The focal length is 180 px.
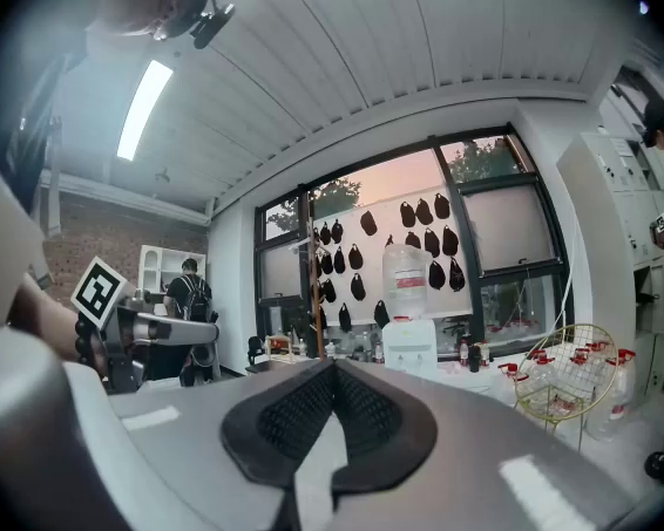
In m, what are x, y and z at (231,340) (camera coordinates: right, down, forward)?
(-1.495, 1.101, 2.308)

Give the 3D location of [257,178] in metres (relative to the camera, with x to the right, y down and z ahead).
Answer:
(-1.032, -1.206, 2.234)

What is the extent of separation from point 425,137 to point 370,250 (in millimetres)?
1383

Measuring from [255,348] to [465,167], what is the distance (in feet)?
10.356

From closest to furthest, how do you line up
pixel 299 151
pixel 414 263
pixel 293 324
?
pixel 414 263 → pixel 299 151 → pixel 293 324

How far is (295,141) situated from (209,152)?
3.557 feet

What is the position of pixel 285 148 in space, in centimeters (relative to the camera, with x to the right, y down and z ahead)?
(-58.6, -147.6, 197.9)

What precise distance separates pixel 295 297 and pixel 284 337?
51.5cm

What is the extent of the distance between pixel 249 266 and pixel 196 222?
139.4cm

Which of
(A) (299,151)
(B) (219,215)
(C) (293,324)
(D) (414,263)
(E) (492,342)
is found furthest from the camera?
(B) (219,215)

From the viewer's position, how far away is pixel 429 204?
4.962ft

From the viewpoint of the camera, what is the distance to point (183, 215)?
2.337 meters

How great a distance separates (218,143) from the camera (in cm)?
166.6

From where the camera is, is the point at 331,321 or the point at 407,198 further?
the point at 331,321

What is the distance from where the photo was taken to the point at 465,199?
1.323 meters

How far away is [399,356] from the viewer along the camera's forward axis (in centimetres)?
91.2

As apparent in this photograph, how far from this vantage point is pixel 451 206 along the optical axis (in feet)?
4.614

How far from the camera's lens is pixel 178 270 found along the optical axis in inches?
92.12

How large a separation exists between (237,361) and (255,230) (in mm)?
2014

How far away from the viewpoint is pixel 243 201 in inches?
99.43

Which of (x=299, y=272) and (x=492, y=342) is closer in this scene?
(x=492, y=342)

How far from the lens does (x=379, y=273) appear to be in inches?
67.42

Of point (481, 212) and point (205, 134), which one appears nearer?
point (481, 212)
